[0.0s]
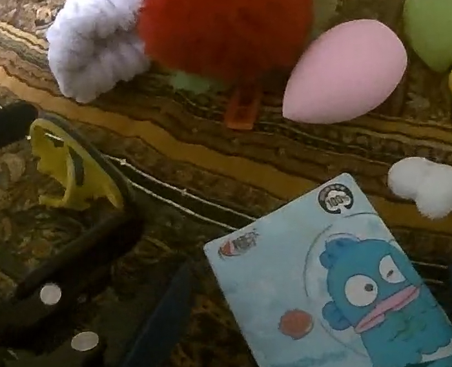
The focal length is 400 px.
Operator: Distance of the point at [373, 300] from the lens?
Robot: 0.099 m
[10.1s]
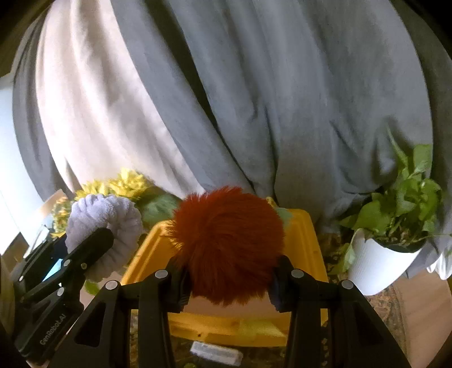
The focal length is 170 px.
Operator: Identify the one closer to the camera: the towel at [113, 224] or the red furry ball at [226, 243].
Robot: the red furry ball
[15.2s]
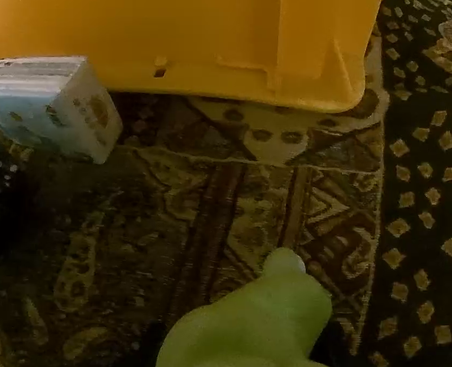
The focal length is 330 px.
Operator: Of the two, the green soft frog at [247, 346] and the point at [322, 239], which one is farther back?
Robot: the point at [322, 239]
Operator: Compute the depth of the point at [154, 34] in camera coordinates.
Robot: 0.147 m
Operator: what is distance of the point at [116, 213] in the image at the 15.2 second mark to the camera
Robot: 0.145 m
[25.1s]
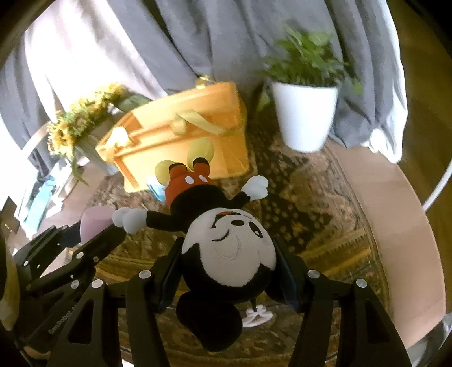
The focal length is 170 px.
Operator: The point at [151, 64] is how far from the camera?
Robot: 0.397 m
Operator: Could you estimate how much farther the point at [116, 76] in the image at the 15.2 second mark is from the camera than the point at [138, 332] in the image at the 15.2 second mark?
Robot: 0.047 m
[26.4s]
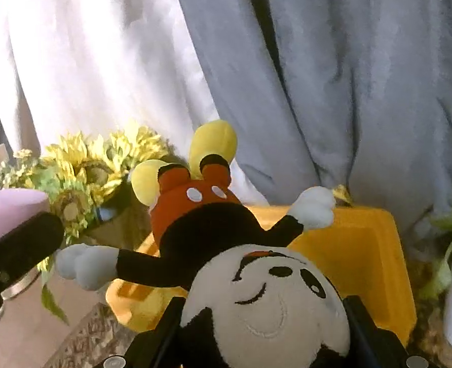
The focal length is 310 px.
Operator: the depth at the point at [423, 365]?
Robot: 0.061 m
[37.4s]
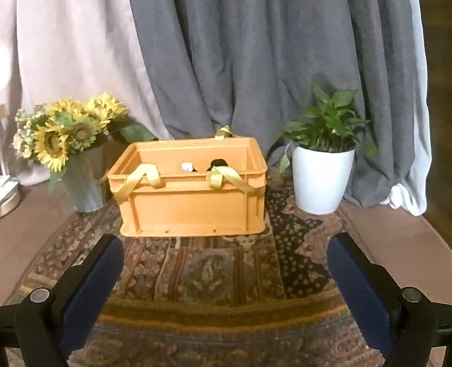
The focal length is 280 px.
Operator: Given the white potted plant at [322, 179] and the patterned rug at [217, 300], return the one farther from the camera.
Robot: the white potted plant
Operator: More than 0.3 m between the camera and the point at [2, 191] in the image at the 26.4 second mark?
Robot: no
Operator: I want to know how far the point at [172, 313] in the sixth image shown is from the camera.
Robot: 0.392 m
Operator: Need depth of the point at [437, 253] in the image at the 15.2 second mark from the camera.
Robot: 0.126 m
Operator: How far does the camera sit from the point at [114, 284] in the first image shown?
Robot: 0.152 m
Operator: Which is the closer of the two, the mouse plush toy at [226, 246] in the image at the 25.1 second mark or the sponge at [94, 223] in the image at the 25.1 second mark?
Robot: the mouse plush toy
